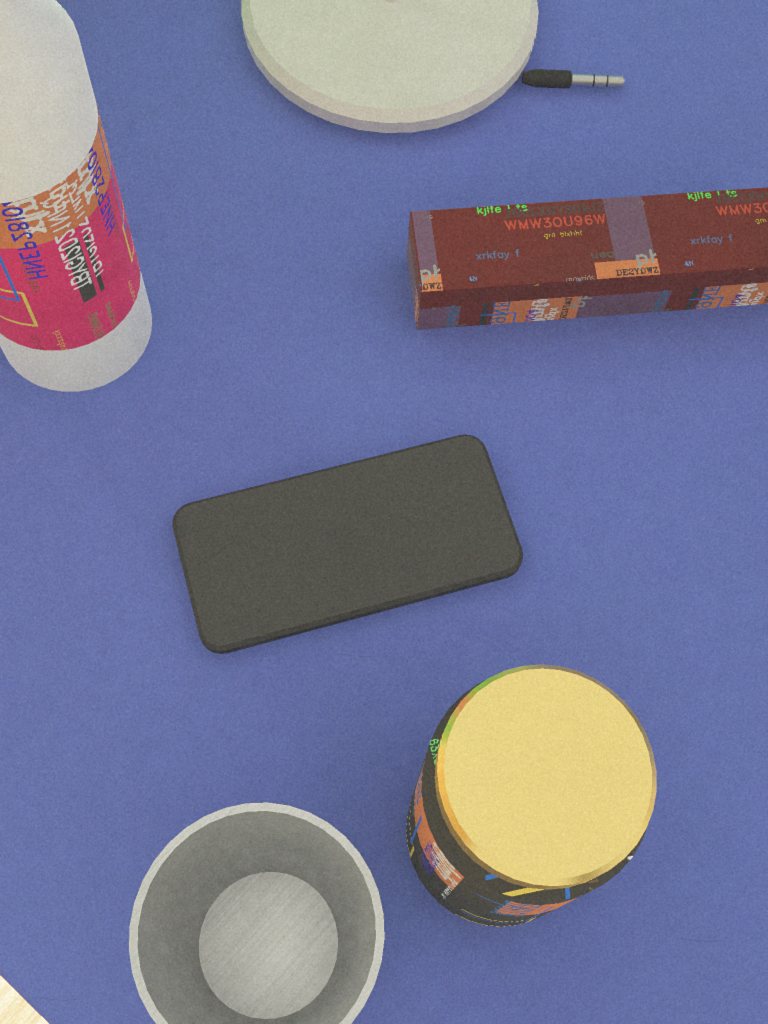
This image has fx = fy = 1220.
Question: Which is nearer to the camera, would you say: the jar at (529, 795) or the plug at (568, 79)?
Answer: jar

Question: Please report the distance between the lens and the phone at (344, 543). Report lengths in centimeters.
Answer: 56.6

Question: please estimate depth for the cup at (257, 922)
Report lengths in centimeters.
Answer: 50.5

Question: Tell me how far into the scene pixel (339, 534) sits, measured from the camera. Report lengths in centimeters.
Answer: 56.7

